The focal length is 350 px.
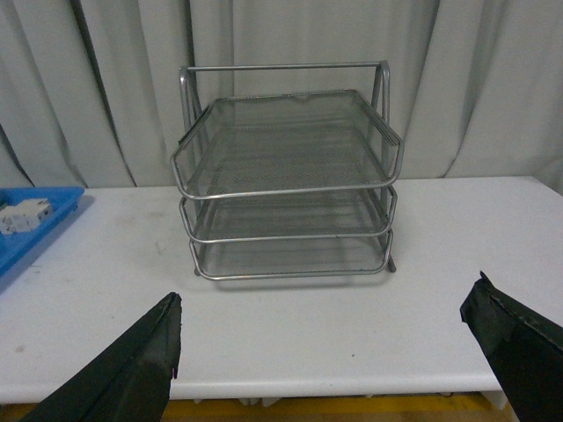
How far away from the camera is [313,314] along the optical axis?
0.439 m

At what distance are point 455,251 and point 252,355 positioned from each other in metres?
0.348

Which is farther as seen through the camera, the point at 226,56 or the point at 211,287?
the point at 226,56

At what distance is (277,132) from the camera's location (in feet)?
2.253

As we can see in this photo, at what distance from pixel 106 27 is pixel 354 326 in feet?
1.995

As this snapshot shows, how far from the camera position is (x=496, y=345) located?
8.8 cm

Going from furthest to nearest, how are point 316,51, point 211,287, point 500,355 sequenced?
point 316,51 > point 211,287 > point 500,355

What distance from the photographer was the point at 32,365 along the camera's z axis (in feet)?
1.284

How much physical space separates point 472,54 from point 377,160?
321 mm

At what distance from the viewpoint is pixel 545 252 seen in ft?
1.730

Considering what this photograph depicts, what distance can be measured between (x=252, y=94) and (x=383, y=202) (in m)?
0.339

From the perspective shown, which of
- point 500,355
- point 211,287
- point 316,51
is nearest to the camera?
point 500,355

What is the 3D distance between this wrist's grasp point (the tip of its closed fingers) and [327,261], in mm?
433

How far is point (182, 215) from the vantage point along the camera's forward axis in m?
0.421

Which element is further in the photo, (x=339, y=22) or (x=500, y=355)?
(x=339, y=22)

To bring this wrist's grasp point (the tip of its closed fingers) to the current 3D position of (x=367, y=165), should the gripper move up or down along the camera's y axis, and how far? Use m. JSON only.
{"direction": "up", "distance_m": 0.093}

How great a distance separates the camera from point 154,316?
8.6 centimetres

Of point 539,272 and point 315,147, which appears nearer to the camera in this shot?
point 539,272

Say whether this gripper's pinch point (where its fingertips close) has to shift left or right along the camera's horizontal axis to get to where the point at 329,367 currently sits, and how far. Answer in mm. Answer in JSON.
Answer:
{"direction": "right", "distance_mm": 43}

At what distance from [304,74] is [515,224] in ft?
1.468

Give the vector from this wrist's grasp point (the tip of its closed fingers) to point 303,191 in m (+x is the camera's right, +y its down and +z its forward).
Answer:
(0.016, -0.049, 0.280)

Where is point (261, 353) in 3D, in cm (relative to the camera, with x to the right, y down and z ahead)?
(-2.3, 15.5, 39.1)

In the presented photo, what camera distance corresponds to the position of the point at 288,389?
35.9cm

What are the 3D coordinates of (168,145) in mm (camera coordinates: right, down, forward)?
(-223, -138, 689)

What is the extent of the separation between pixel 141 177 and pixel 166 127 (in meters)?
0.142

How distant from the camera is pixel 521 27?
557 millimetres

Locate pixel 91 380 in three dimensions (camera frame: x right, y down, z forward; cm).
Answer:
(-3.7, 3.2, 6.7)
